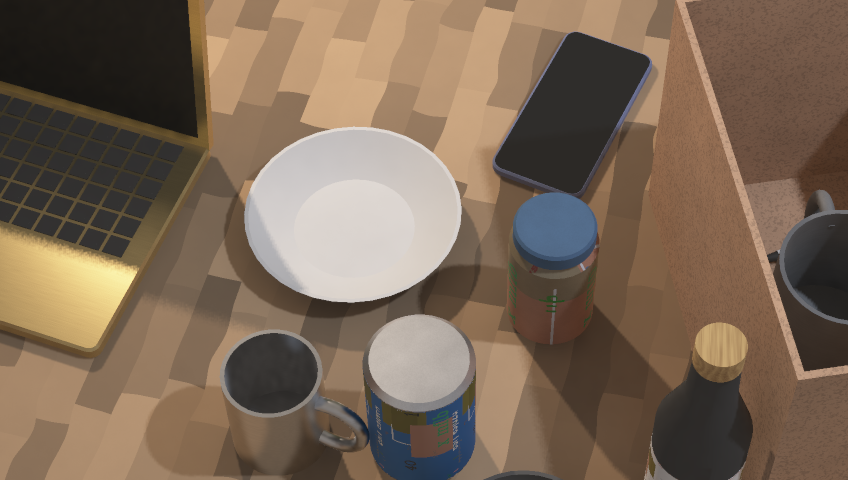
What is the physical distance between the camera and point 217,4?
1.492m

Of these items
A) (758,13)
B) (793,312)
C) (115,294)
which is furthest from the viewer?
(115,294)

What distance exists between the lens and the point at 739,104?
1286 mm

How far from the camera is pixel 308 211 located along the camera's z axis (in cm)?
136.1

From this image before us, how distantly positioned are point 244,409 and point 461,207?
0.278 metres

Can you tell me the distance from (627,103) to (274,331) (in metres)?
0.373

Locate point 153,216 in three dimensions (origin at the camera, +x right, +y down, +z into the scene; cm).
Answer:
(-20.5, -1.8, 135.1)

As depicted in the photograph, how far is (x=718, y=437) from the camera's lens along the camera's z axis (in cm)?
106.4

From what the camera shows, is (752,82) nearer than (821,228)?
No

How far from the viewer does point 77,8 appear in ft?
4.372

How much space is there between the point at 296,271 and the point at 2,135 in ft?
0.890

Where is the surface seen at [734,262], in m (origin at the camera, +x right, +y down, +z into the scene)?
(0.196, 0.014, 1.128)

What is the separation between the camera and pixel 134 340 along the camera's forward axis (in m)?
1.302

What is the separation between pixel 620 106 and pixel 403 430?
0.376 metres

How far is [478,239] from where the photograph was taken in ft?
4.422

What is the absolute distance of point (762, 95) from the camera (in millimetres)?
1282

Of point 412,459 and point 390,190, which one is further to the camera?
point 390,190
